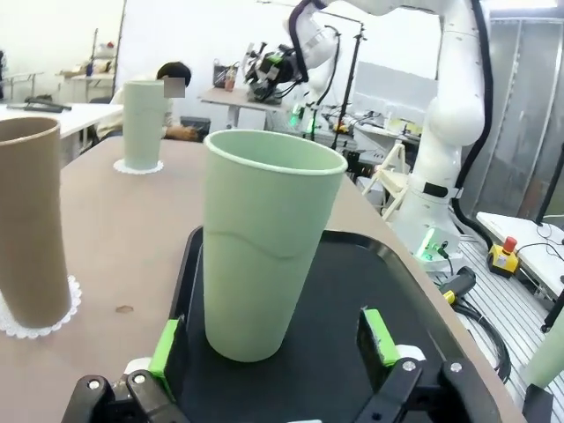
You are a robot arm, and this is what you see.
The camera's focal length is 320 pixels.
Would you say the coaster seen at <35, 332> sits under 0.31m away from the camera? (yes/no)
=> Yes.
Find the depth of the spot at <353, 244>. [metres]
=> 0.43
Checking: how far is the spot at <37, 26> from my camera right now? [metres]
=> 3.30
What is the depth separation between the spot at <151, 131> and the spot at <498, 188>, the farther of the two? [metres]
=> 2.32
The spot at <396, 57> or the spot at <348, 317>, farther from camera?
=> spot at <396, 57>
